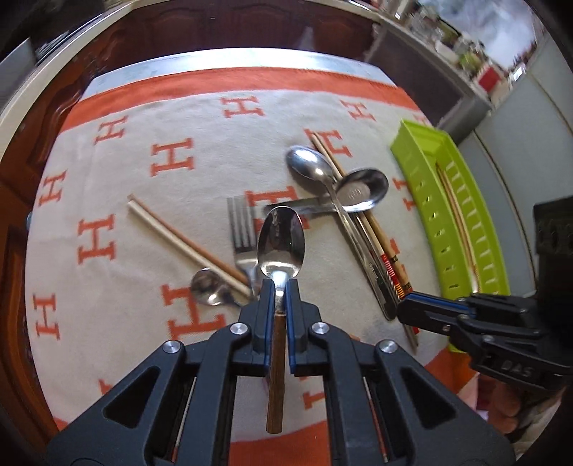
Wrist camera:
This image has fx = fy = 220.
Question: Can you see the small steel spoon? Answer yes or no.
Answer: yes

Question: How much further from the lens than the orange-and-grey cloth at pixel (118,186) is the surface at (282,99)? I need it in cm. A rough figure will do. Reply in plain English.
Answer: Relative to the orange-and-grey cloth at pixel (118,186), the surface at (282,99) is further back by 9 centimetres.

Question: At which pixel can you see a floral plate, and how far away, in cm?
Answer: I don't see any floral plate in this image.

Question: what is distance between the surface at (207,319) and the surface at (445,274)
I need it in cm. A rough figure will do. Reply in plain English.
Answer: distance from the surface at (207,319) to the surface at (445,274) is roughly 24 centimetres

